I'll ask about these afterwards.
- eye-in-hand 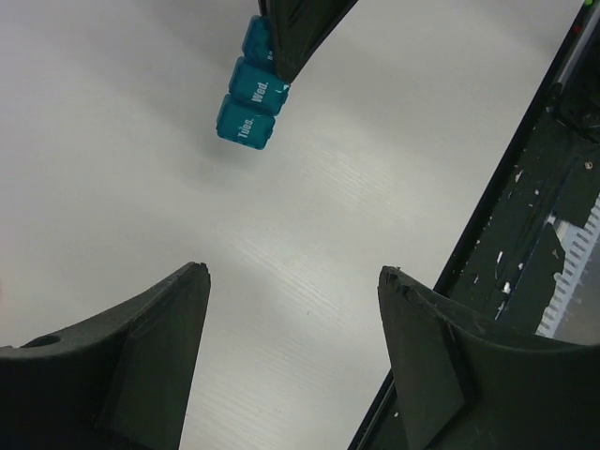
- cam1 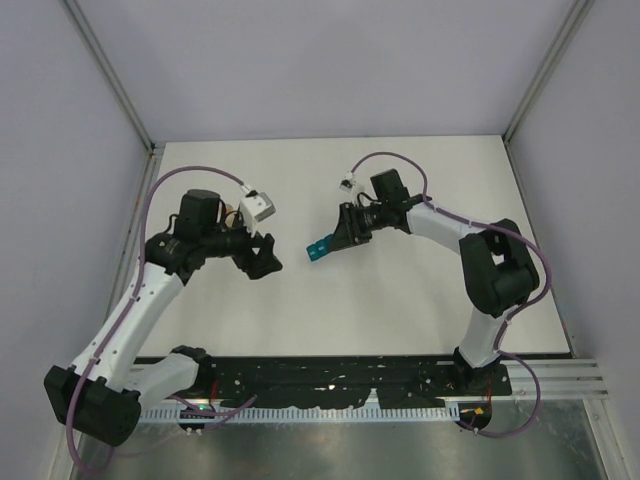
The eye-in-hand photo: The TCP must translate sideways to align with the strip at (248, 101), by 3.2 cm left.
